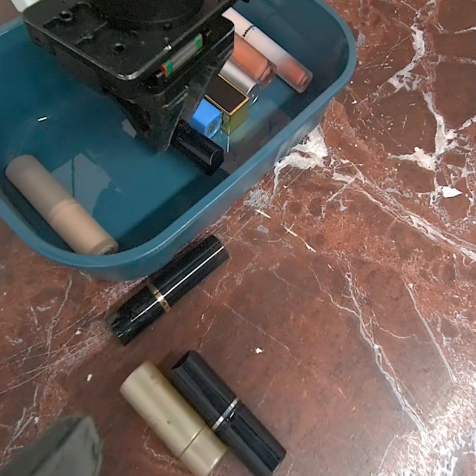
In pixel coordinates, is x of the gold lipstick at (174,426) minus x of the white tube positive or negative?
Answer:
negative
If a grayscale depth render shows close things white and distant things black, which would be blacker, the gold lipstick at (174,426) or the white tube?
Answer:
the white tube
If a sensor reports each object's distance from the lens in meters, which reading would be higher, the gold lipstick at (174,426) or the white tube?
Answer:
the white tube
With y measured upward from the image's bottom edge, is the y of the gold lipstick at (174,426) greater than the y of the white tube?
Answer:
no
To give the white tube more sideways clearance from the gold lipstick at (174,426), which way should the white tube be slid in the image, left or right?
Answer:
right
